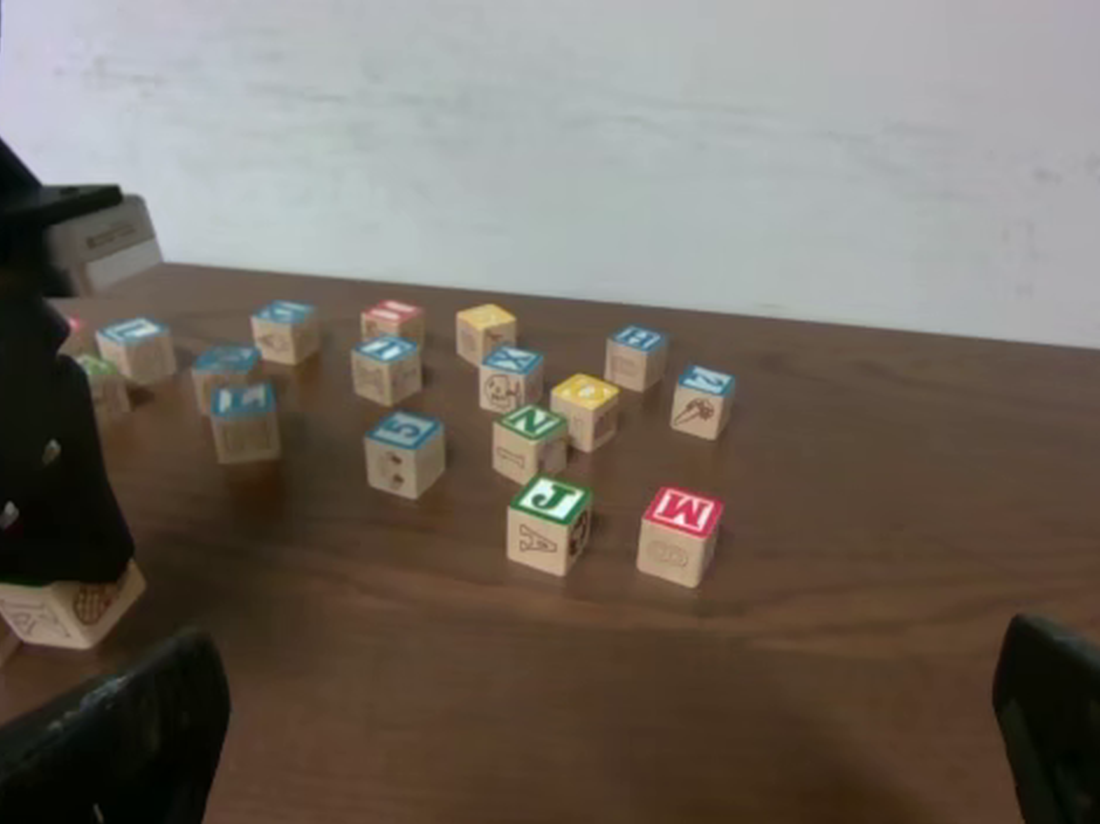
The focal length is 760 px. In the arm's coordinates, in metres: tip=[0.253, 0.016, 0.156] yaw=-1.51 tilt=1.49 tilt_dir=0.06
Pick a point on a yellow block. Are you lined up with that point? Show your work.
Yellow block: at (581, 389)
Going straight down, the gripper lands: below the picture
Error right in the picture ~ -0.006 m
Error up in the picture ~ 0.321 m
Picture right, in the arm's axes = (cos(yaw), sin(yaw)) = (cos(-1.51), sin(-1.51)) = (0.061, -0.998)
Picture up, in the arm's axes = (-sin(yaw), cos(yaw)) = (0.998, 0.061)
Move = error right * picture right + error up * picture up = -0.006 * (0.061, -0.998) + 0.321 * (0.998, 0.061) = (0.320, 0.026) m
New position = tip + move = (0.253, 0.016) + (0.320, 0.026) = (0.573, 0.042) m
Distance to move = sqrt(0.320**2 + 0.026**2) = 0.321 m
Lined up (within 0.02 m)? 0.321 >= 0.02, so no
